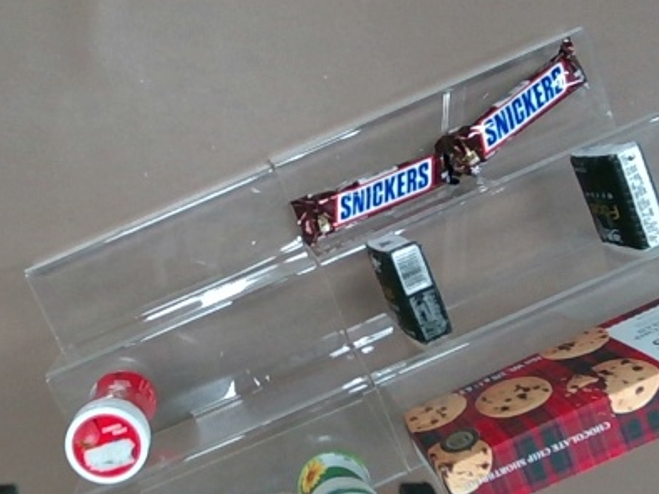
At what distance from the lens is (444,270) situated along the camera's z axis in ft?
2.016

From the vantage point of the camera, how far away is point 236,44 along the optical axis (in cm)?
55.9

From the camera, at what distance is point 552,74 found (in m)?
0.549

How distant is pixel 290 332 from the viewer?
593 mm

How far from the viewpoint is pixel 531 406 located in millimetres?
396

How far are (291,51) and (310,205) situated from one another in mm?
148

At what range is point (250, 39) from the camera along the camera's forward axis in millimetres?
561

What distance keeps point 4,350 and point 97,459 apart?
23.1 centimetres

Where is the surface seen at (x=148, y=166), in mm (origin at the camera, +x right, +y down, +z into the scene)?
(-155, -69, 556)

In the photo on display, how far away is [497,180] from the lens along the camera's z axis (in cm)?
58.4

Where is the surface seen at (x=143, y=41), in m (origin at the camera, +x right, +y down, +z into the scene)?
(-0.156, -0.173, 0.547)

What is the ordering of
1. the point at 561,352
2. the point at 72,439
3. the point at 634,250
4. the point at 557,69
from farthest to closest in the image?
1. the point at 557,69
2. the point at 634,250
3. the point at 561,352
4. the point at 72,439

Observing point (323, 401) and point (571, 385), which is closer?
point (571, 385)

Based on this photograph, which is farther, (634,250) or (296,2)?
(296,2)

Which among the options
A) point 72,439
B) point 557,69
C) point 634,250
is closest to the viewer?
point 72,439

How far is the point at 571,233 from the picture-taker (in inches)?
24.62

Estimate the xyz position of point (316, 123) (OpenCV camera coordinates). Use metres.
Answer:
(-0.011, -0.107, 0.578)

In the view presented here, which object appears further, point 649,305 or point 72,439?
point 649,305

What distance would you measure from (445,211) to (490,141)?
8.7cm

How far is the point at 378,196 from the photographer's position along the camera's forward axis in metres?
0.512

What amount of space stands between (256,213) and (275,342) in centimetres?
11.6

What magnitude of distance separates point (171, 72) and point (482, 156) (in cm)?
26.3

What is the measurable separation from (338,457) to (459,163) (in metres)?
0.251
